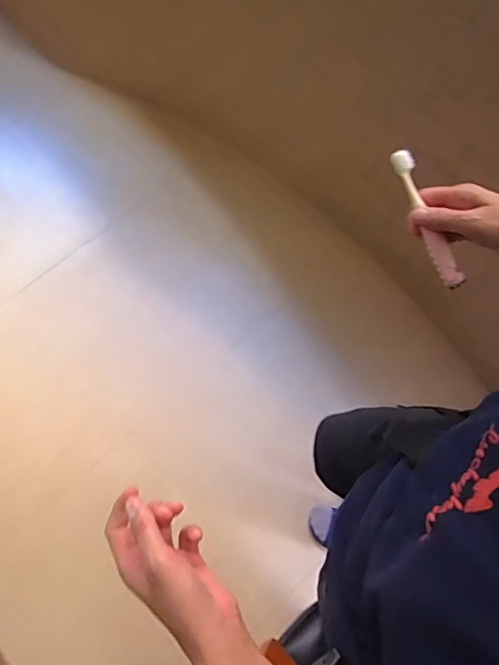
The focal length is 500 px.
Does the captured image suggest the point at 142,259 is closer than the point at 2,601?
No

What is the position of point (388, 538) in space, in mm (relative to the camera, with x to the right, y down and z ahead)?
(101, 150, 364)

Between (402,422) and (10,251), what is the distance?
1347 mm

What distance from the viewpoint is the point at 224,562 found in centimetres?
125.4

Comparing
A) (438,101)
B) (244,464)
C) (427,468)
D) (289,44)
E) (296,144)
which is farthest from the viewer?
(296,144)

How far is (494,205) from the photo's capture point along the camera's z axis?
451 millimetres

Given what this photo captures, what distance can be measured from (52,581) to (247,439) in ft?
2.027

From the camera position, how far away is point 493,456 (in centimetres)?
32.8

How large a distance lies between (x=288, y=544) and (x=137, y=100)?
1496mm

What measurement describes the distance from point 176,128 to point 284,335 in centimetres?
81.8

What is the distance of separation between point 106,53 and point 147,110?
0.753 feet

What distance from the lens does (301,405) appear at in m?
1.489

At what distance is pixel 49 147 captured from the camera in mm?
1612

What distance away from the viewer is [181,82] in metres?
1.548

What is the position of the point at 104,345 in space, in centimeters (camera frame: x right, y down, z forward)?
(-42.7, 3.8, 147.2)

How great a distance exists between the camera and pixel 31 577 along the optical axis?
1285 mm

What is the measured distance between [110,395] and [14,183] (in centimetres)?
77.3

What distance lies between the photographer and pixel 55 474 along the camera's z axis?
4.461ft

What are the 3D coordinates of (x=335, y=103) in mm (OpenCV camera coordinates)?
(221, -589, 1286)

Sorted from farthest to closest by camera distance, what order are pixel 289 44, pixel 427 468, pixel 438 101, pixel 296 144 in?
1. pixel 296 144
2. pixel 289 44
3. pixel 438 101
4. pixel 427 468

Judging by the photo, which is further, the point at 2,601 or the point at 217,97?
the point at 217,97

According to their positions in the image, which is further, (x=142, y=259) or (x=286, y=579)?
(x=142, y=259)

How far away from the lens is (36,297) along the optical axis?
1.446 m
